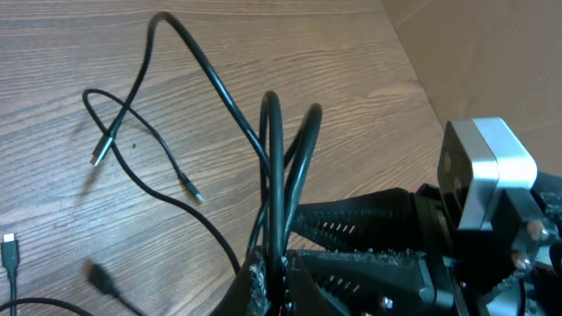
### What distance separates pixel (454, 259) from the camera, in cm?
It's roughly 15.5 cm from the lens.

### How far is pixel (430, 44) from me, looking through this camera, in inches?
It's about 30.7 in away.

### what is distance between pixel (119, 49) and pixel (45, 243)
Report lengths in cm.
Close to 25.5 cm.

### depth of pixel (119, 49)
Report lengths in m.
Close to 0.403 m.

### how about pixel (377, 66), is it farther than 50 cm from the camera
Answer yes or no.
yes

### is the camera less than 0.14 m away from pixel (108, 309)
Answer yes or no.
no

